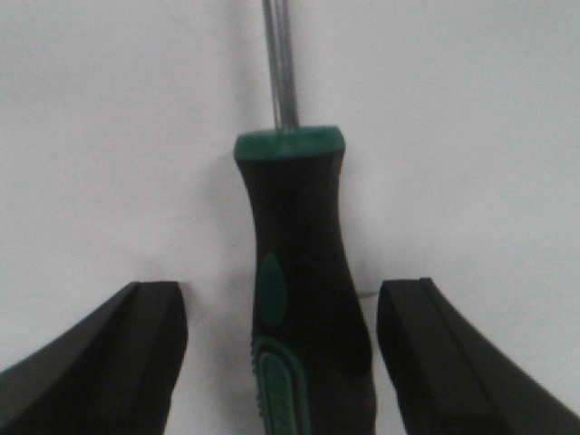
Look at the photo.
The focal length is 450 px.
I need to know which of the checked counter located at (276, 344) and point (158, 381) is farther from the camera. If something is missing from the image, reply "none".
none
Can you see the white counter? (yes/no)
Yes.
